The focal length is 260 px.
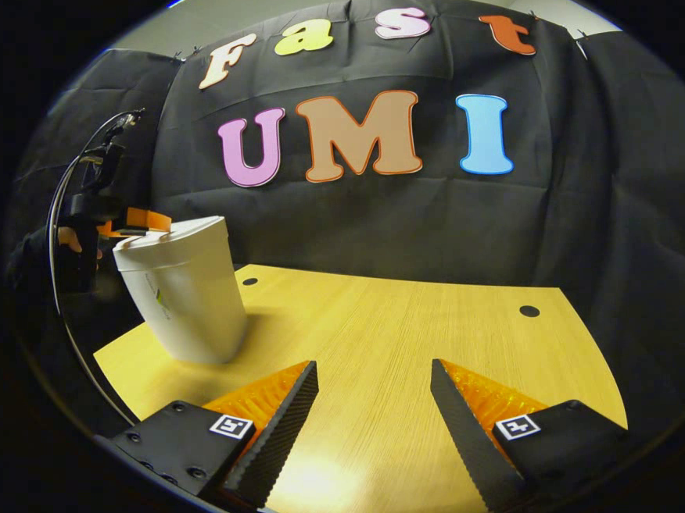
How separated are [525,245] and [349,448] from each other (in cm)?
71.9

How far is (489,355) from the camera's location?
14.74 inches

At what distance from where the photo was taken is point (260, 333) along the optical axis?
0.522 meters

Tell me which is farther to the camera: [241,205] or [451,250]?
[241,205]

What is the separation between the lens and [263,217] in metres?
0.860

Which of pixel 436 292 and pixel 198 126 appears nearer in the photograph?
pixel 436 292

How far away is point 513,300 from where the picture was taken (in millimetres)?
542

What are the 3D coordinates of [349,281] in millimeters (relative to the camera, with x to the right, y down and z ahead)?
(22, 82, 756)

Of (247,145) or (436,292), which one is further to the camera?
(247,145)

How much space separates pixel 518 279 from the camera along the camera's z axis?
65.3cm

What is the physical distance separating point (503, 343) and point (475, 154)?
0.537m

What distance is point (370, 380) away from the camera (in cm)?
36.4

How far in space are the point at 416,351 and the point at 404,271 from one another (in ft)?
1.256

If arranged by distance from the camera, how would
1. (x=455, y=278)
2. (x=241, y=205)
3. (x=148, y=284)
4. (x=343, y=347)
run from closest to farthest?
1. (x=148, y=284)
2. (x=343, y=347)
3. (x=455, y=278)
4. (x=241, y=205)

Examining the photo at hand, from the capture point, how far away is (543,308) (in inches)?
18.74

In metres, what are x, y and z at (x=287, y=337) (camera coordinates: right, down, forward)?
(-0.117, 0.187, 0.500)

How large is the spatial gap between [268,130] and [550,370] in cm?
100.9

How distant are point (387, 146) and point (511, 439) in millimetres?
731

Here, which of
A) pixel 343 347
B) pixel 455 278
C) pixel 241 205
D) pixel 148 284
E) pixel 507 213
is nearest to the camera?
pixel 148 284

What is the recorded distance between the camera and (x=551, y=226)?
0.561m

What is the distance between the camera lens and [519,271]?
0.643m

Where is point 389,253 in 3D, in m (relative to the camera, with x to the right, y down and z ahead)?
(0.142, -0.013, 0.767)

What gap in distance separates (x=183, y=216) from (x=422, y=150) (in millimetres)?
955
